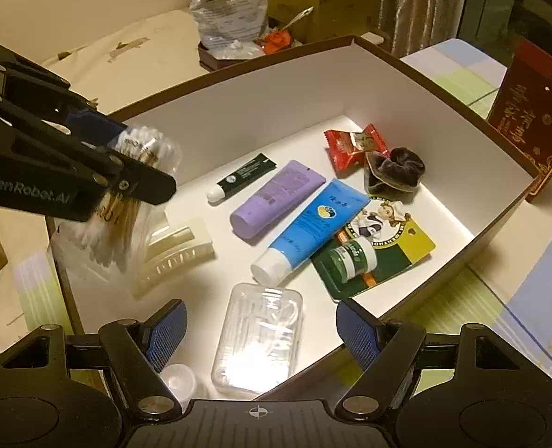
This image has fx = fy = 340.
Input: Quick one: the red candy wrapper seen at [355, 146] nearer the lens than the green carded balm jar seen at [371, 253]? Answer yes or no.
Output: no
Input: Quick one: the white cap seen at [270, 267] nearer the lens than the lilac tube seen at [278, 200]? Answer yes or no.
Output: yes
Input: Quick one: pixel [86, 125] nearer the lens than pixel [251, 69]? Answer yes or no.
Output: yes
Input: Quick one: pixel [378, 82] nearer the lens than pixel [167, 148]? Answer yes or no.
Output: no
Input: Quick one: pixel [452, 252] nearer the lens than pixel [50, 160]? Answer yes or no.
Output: no
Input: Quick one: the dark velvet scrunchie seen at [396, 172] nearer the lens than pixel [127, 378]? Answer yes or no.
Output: no
